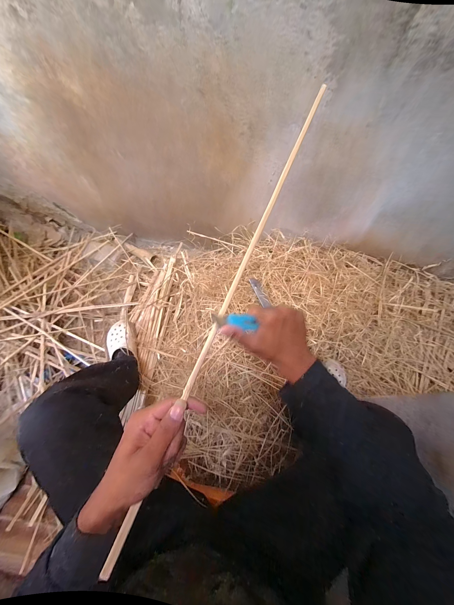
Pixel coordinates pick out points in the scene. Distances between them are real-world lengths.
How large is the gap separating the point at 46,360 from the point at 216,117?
0.998 metres

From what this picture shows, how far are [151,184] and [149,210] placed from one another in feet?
0.508

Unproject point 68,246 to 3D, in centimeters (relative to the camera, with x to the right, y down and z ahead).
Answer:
(-82.1, -28.9, 110.4)

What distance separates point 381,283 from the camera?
800 mm

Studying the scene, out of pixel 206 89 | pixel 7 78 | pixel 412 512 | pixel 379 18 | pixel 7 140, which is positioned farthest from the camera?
pixel 7 140

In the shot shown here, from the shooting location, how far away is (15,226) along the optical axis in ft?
4.241

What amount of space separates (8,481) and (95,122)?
1157mm

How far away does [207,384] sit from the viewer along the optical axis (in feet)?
2.338

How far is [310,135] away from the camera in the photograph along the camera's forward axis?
573 millimetres

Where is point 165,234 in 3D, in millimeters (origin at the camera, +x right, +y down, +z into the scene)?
(-314, -346, 1081)

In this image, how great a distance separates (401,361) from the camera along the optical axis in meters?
0.746

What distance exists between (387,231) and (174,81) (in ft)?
2.599

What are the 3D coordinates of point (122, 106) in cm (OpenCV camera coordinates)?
(-30.1, -56.3, 61.1)

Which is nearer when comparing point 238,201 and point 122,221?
point 238,201

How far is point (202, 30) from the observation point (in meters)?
0.441

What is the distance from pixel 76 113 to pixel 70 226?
26.09 inches

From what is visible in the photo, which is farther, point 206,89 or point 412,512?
point 206,89

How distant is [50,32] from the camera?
50.2cm

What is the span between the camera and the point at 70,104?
0.639m

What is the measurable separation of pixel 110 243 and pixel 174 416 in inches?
45.50

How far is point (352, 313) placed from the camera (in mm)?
765

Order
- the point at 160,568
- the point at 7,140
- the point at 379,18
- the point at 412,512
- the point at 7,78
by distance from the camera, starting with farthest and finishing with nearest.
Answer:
the point at 7,140, the point at 7,78, the point at 379,18, the point at 160,568, the point at 412,512

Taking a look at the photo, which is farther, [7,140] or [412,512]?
[7,140]
